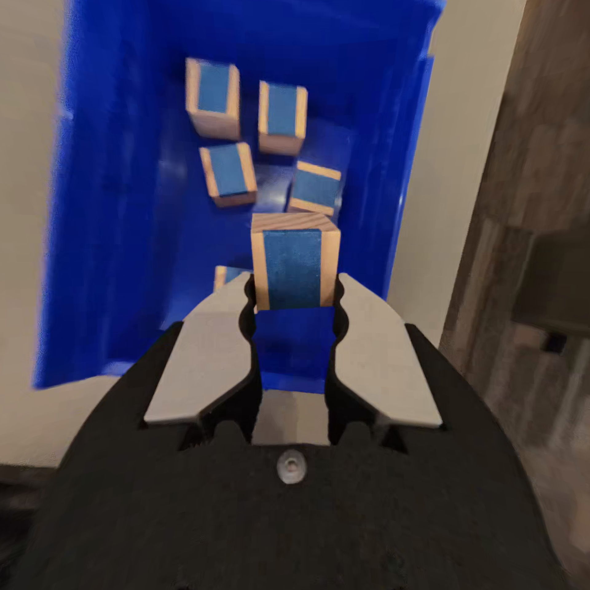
camera-to-point <31, 293> distance ... 9.2in
camera-to-point <541, 136> distance ... 41.1in
camera-to-point <290, 320> distance ... 10.6in
